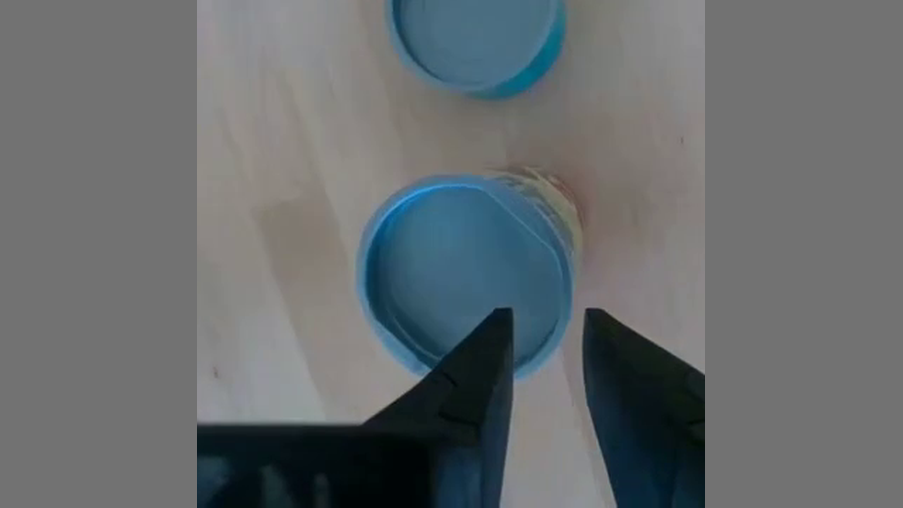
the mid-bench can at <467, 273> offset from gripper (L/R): left by 22 millimetres
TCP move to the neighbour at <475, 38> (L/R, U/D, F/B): left by 22 millimetres / up by 71 millimetres / forward by 92 millimetres
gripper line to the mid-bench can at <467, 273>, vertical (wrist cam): up by 3 millimetres
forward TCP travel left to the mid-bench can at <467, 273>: 29 millimetres
